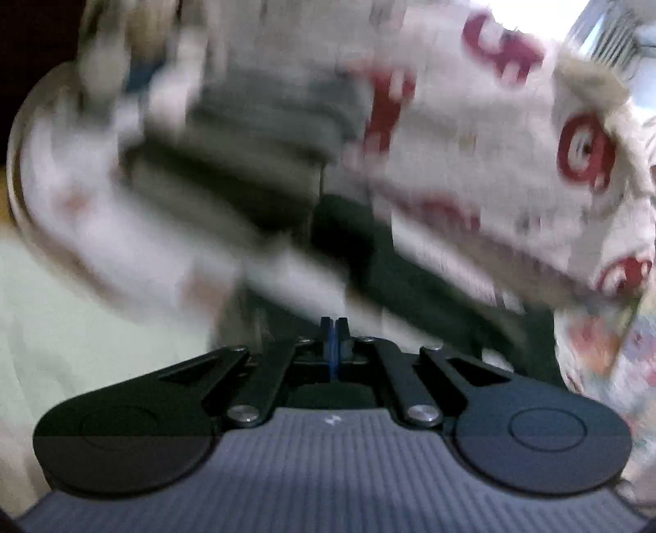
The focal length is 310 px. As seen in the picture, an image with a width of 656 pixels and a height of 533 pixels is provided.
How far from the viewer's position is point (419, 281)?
0.55 metres

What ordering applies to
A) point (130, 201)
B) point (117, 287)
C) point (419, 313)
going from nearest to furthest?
point (117, 287) → point (130, 201) → point (419, 313)

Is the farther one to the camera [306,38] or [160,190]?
[306,38]

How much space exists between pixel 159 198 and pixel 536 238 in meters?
0.85

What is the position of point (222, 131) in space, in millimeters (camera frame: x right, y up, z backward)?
(-135, 158, -340)

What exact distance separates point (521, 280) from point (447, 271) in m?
0.34

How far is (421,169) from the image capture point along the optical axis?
678 mm

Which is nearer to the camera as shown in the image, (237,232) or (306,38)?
(237,232)

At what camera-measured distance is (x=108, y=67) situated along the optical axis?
368 mm

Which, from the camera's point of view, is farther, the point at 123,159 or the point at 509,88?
the point at 509,88

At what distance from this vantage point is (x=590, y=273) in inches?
26.37

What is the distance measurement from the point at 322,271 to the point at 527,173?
564 millimetres

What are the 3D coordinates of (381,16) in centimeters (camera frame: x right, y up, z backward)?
(10.9, 53.0, -50.7)

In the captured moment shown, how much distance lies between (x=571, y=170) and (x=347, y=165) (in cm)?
58.3

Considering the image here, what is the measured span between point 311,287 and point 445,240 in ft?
1.50

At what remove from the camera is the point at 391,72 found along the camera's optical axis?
1.862ft

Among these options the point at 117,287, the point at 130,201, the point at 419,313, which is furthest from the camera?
the point at 419,313

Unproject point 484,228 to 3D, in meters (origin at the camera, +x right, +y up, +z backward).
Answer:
(0.393, 0.079, -0.719)

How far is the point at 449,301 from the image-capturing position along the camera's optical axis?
0.55 m

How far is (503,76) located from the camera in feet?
1.69

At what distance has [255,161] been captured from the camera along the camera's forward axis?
0.35 meters

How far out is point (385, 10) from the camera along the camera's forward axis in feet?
1.64

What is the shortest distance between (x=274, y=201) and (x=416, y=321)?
289 mm
